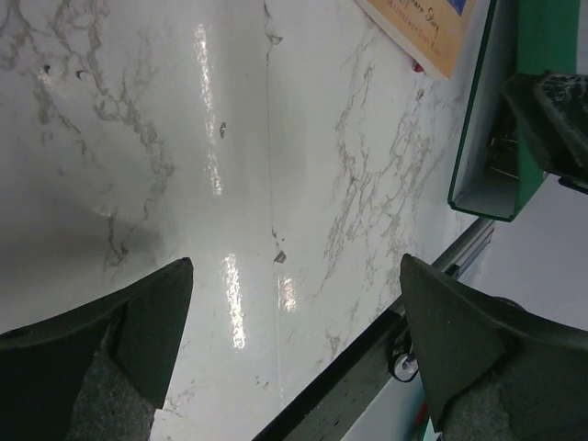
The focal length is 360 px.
Say whether the orange-edged book is left of the gripper. Write 1 for yes and 0 for no. 0
Is the orange-edged book still farther away than 6.2 cm along the line the tool tip is pointing? Write 1 for yes and 0 for no. 1
